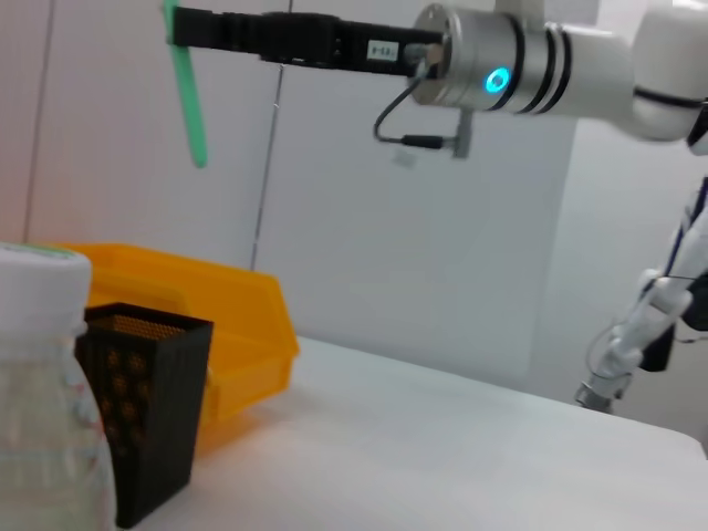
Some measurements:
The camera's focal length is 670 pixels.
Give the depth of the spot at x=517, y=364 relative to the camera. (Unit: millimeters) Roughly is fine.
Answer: about 864mm
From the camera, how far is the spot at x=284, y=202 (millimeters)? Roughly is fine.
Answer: about 950mm
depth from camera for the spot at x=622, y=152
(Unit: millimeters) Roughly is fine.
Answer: about 2440mm
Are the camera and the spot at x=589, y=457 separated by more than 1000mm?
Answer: nope
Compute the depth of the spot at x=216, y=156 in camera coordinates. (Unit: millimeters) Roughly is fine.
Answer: about 833mm
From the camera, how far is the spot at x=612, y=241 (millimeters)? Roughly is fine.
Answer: about 2468mm
